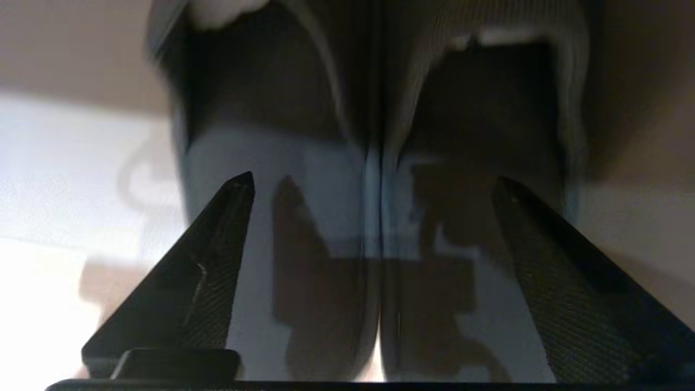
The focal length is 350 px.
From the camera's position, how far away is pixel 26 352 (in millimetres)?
219

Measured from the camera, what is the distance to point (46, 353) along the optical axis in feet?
0.719

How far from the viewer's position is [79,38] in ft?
0.538

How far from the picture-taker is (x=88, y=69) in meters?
0.165

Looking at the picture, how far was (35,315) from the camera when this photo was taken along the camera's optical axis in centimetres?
22.1

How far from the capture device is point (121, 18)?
0.167 m

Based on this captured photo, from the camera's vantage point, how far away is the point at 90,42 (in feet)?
0.539

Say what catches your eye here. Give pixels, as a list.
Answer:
- slippers (371, 229)

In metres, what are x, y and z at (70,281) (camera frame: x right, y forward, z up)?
(-0.176, 0.220, -0.055)

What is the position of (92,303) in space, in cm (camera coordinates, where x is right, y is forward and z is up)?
(-16.2, 21.9, -6.9)

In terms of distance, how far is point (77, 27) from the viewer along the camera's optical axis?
0.164 m
